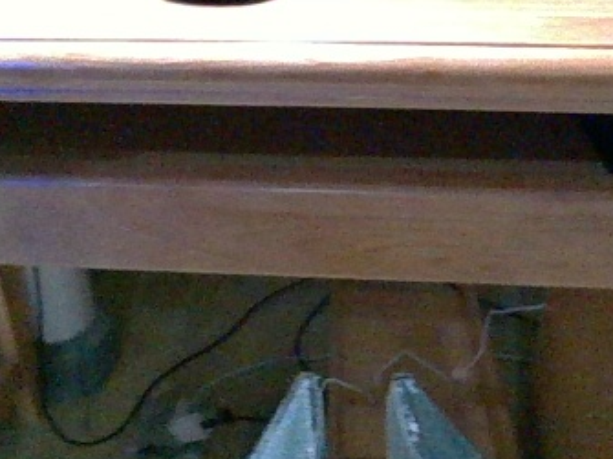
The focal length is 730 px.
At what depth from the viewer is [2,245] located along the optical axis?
325mm

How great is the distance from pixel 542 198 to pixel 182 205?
0.15 metres

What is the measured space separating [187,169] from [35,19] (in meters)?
0.10

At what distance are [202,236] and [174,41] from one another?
0.08 metres

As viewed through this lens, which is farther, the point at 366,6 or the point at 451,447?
the point at 366,6

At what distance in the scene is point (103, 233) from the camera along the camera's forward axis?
317mm

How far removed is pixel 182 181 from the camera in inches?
12.17

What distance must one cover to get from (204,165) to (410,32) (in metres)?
0.10

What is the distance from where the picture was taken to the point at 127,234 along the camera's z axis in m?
0.32

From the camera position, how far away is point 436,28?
31.2 cm

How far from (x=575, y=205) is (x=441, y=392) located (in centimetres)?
80.1

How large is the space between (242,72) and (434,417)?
225mm

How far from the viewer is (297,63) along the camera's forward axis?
0.29 metres

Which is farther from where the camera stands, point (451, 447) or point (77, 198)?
point (77, 198)

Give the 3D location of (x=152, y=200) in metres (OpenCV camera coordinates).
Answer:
(-0.066, -0.012, 0.310)

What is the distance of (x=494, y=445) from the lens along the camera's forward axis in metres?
0.96

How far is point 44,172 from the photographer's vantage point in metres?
0.32

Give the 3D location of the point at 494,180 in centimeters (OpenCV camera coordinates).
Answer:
(7.8, -2.0, 30.3)

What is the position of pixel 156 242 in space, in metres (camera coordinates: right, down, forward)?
(-0.065, 0.006, 0.316)

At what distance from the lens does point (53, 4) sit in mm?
351
